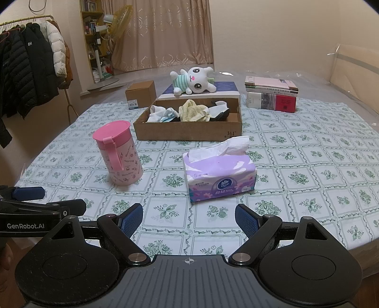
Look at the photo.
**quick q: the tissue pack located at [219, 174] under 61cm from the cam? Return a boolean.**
true

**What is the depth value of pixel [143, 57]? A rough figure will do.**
202cm

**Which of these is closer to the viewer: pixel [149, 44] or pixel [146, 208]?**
pixel [146, 208]

